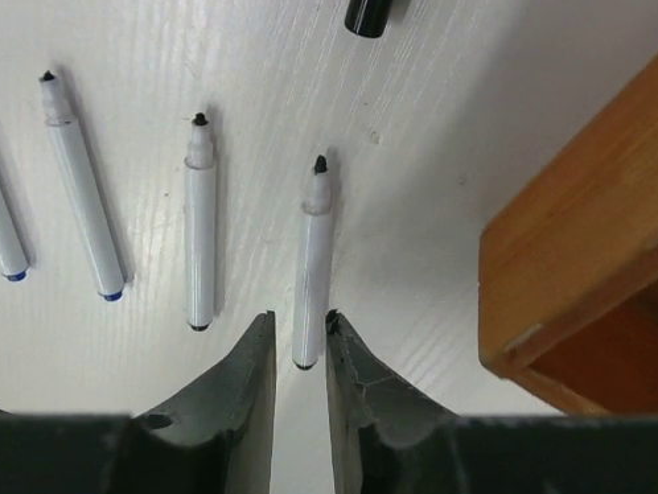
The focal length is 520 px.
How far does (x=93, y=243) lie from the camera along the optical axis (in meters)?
0.170

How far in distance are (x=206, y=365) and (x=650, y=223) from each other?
0.173 meters

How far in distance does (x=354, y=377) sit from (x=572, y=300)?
0.136ft

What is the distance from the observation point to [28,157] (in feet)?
0.532

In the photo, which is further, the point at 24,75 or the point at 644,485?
the point at 24,75

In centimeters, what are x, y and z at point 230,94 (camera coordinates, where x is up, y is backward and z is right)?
(4.0, -13.4, -2.6)

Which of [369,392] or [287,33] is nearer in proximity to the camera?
[369,392]

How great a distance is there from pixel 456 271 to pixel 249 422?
3.82 inches

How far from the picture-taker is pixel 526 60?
115 millimetres

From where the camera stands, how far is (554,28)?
0.110 metres

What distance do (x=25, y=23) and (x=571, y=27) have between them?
5.22 inches

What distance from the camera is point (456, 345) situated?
0.573 feet

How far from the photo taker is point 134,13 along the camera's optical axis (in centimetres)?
12.5

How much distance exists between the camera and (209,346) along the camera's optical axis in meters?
0.205

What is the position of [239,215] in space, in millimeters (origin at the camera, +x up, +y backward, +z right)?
(9, -159, -28)

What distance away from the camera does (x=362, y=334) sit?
181 millimetres

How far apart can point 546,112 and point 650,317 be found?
2.67 inches

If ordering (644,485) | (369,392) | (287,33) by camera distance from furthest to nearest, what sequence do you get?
(287,33) > (369,392) > (644,485)

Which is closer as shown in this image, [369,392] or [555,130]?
[369,392]

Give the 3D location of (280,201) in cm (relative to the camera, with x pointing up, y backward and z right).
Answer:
(1.3, -15.2, -1.4)

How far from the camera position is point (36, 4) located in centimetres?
12.9

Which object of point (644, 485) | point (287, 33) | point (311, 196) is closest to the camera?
point (644, 485)

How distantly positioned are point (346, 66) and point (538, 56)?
4.2 centimetres
